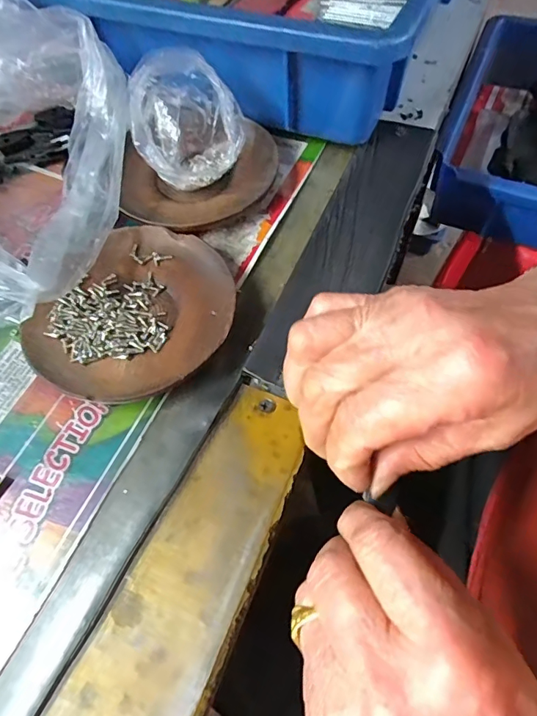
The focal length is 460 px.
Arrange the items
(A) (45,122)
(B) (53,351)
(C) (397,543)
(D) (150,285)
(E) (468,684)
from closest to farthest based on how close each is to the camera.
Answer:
1. (E) (468,684)
2. (C) (397,543)
3. (B) (53,351)
4. (D) (150,285)
5. (A) (45,122)

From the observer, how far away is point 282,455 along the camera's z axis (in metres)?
0.23

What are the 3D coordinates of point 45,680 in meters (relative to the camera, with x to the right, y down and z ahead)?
(-0.089, 0.128, 0.184)

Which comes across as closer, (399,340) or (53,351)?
(399,340)

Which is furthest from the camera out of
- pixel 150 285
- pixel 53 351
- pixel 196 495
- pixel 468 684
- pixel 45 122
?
pixel 45 122

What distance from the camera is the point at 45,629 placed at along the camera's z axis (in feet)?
0.63

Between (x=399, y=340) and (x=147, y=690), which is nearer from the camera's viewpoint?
(x=399, y=340)

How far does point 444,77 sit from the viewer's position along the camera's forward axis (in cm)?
38.5

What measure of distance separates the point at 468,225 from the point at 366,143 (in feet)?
0.64

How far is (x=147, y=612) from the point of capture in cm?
19.6

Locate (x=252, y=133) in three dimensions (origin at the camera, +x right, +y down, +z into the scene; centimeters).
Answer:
(-1.1, -15.9, 32.8)

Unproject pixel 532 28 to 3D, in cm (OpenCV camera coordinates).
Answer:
(29.6, -36.9, 51.8)

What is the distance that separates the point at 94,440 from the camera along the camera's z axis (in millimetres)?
235

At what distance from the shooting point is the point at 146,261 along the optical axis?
0.28 metres

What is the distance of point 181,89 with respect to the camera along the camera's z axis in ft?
1.03

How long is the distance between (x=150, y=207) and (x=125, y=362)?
11.8 centimetres

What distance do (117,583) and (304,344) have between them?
0.433ft

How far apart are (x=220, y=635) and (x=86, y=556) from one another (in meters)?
0.07

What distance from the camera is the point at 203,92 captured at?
0.32 metres

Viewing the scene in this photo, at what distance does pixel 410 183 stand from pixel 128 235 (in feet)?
0.61

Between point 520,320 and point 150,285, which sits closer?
point 520,320

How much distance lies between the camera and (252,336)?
0.26 m

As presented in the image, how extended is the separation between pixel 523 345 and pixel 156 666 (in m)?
0.18
